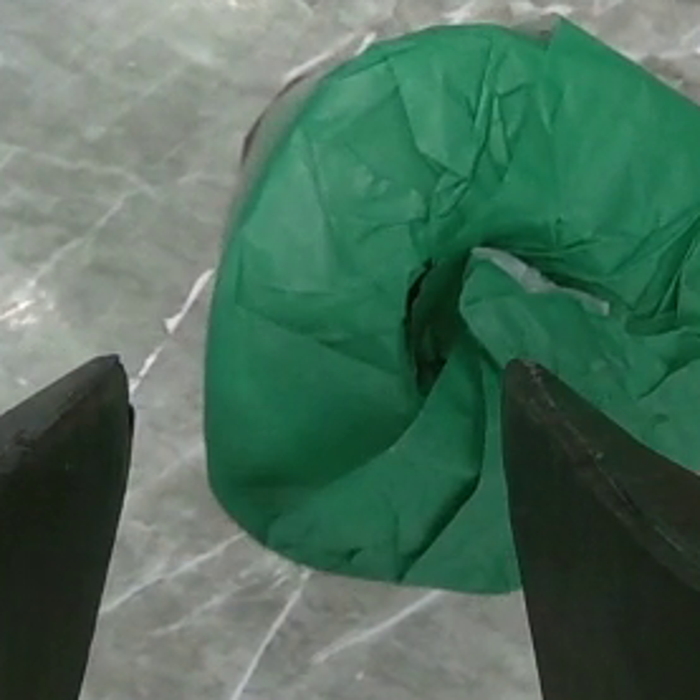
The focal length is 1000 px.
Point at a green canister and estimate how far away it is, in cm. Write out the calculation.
Location: (494, 307)
Opposite edges: (458, 592), (533, 28)
Size in pixels = sqrt((533 - 458)**2 + (592 - 28)**2) = 569 px
Actual size ~ 11.0 cm
Distance from the camera = focal length * actual size / size in pixels = 1000 * 11.0 / 569 = 19.3 cm
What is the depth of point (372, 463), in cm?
18.1
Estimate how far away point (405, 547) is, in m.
0.19
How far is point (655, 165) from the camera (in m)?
0.19
